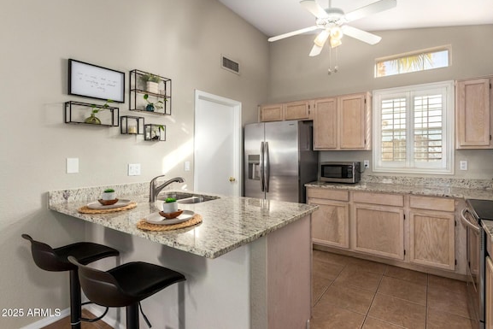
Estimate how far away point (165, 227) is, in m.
1.413
